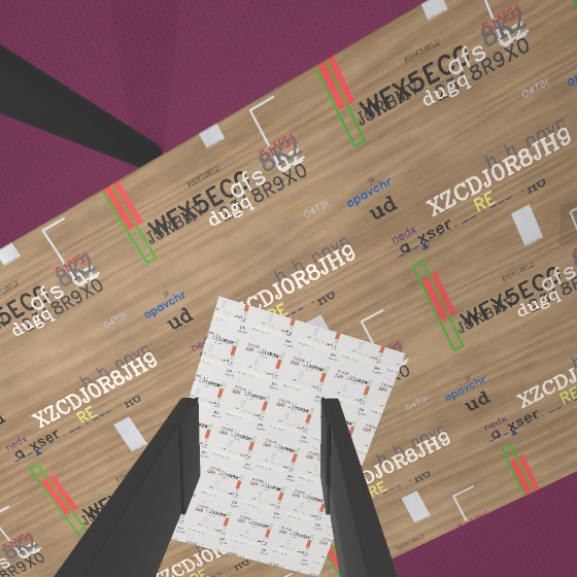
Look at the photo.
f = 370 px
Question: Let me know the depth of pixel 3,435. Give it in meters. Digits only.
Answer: 0.415

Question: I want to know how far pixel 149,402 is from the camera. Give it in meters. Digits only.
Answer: 0.412

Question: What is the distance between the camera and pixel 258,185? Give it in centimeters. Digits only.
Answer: 37.4

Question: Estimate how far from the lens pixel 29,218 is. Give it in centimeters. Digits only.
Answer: 118.8

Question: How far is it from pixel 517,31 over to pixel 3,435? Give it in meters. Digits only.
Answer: 0.672

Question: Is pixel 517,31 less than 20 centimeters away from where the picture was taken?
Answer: No.

